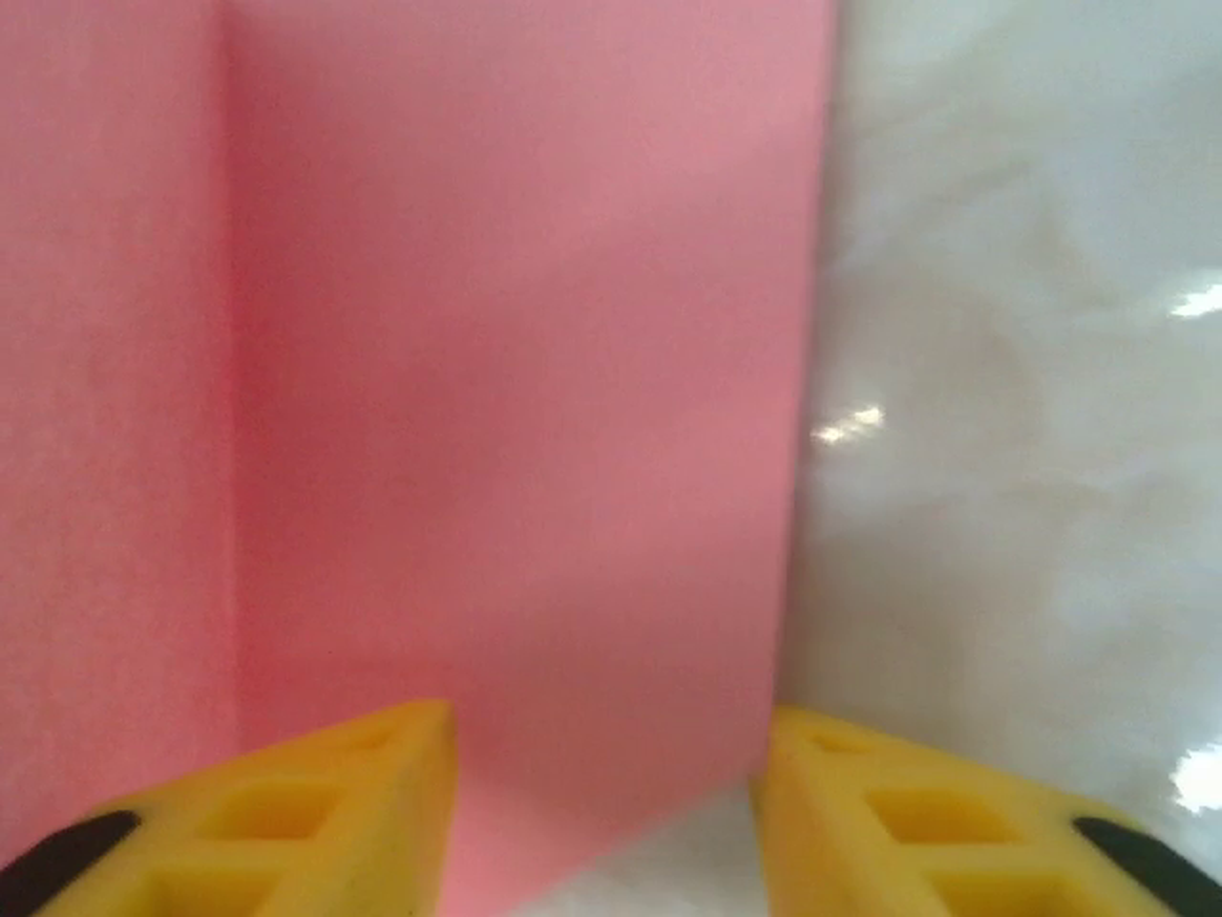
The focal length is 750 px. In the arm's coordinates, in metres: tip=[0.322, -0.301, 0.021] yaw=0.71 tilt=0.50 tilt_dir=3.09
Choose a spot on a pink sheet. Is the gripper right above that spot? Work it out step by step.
Pink sheet: at (520, 220)
Spot straight below the gripper: (605, 739)
Gap right in the image ≈ -0.009 m
Gap up in the image ≈ 0.062 m
Image right, in the arm's axes = (cos(yaw), sin(yaw)) = (cos(0.71), sin(0.71)) = (0.758, 0.652)
Image up, in the arm's axes = (-sin(yaw), cos(yaw)) = (-0.652, 0.758)
Move = gap right × image right + gap up × image up = -0.009 × (0.758, 0.652) + 0.062 × (-0.652, 0.758) = (-0.047, 0.041) m
Target = tip + move = (0.322, -0.301) + (-0.047, 0.041) = (0.275, -0.260) m
Distance to move = √((-0.047)² + 0.041²) = 0.062 m
Lined up (within 0.02 m)? 0.062 ≥ 0.02, so no
